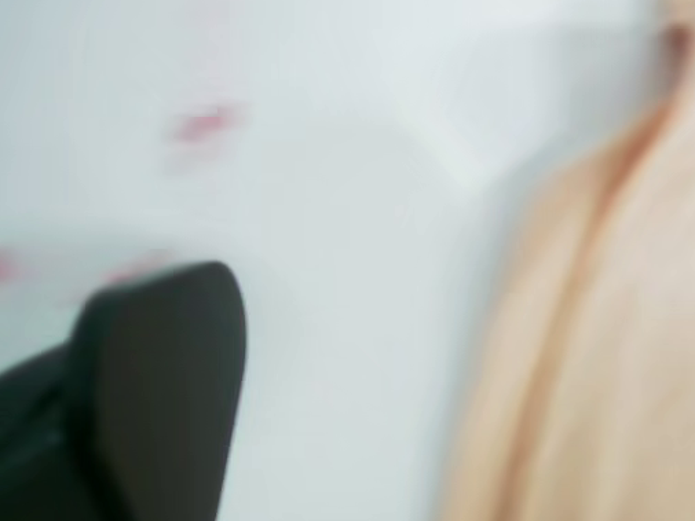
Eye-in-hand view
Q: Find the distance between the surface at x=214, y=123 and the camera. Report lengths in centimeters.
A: 19.6 centimetres
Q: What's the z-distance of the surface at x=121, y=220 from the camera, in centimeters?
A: 19.2 centimetres
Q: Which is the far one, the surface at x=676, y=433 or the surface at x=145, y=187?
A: the surface at x=145, y=187
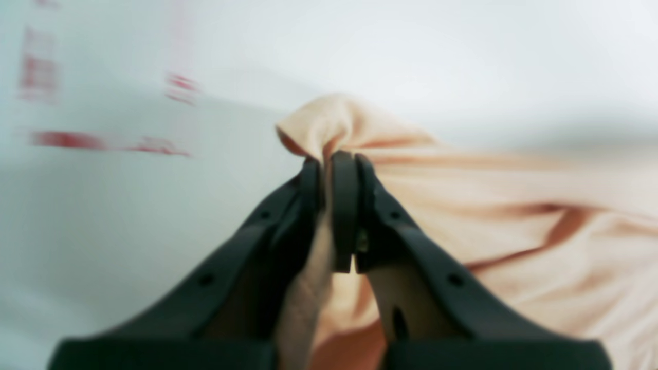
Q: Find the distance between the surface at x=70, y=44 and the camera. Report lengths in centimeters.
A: 15.2 centimetres
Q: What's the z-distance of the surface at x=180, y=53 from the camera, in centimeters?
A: 16.0 centimetres
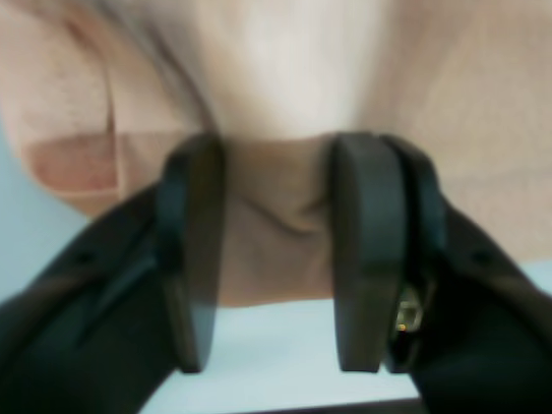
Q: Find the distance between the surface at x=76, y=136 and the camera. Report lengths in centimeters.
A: 12.0 centimetres
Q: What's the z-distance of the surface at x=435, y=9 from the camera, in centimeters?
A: 10.5 centimetres
